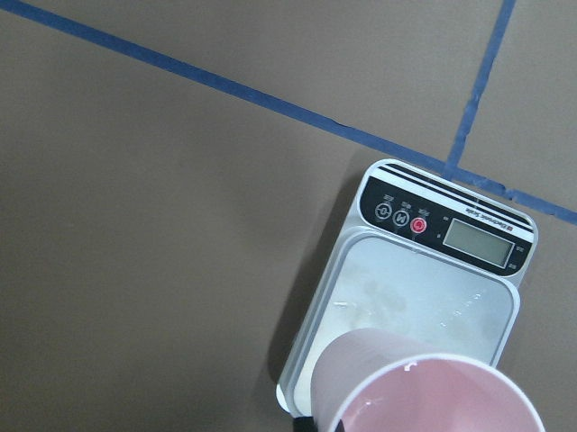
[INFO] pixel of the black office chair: Not in frame.
[INFO] viewer distance to the spot at (x=385, y=220): 11.7 in.
[INFO] distance from camera to the spot at (x=523, y=371): 13.5 in.
[INFO] distance from the scale at (x=425, y=296) to the spot at (x=184, y=334): 7.0 in.
